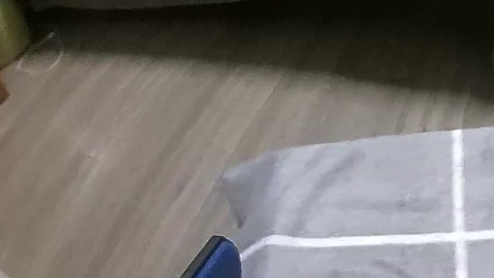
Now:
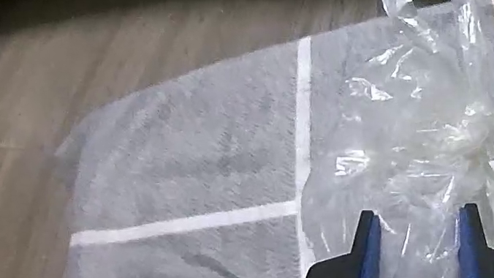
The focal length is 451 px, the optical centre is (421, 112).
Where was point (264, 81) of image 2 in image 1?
[428, 155]
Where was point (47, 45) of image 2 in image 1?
[146, 76]
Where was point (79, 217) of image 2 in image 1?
[269, 225]
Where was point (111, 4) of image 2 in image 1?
[217, 55]
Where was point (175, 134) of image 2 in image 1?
[360, 180]
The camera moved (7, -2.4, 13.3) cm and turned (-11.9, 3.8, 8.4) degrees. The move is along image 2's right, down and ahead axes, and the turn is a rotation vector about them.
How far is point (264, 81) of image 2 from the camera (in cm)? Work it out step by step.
Same point in image 1: (428, 155)
Lens distortion: too large to triangulate
Estimated depth ≈ 24.6 cm
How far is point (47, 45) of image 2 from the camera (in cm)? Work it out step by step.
Same point in image 1: (146, 76)
Lens distortion: too large to triangulate
Estimated depth ≈ 67.0 cm
